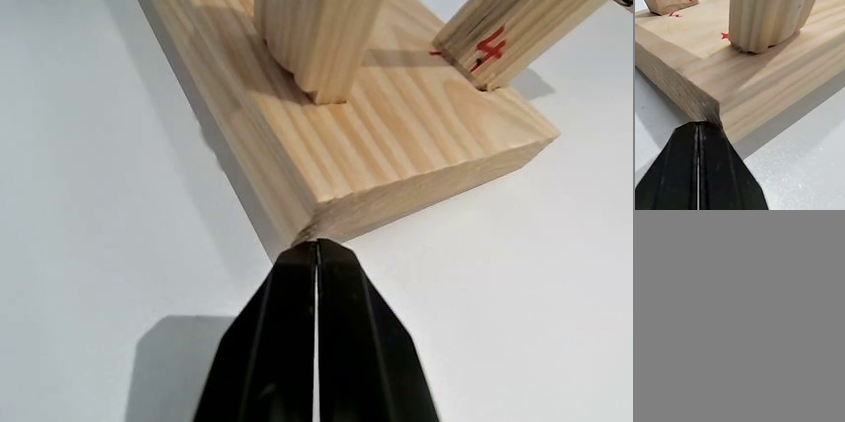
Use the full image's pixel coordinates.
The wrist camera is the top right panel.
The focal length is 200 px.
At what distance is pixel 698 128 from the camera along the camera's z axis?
0.276 feet

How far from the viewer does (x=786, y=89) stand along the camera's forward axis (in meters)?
0.113

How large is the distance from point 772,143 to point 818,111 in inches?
1.74

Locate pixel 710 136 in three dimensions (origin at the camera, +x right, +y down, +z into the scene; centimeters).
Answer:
(-1.1, 1.2, 7.8)

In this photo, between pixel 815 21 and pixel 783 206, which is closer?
pixel 783 206

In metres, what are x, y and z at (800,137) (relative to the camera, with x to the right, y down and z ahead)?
(0.035, 0.020, 0.131)

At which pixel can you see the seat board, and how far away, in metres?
(809,55), 0.113 metres

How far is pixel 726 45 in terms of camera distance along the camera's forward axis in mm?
118

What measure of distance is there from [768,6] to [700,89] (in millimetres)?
47

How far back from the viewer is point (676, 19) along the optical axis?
0.153 m

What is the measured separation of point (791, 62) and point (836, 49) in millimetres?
41

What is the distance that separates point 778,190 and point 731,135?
0.122 ft

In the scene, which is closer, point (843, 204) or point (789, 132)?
point (843, 204)

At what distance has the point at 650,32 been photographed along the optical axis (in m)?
0.137

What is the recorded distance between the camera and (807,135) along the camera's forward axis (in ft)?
0.436

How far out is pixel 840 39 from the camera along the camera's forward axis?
128mm

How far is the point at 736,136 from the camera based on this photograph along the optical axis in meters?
0.103
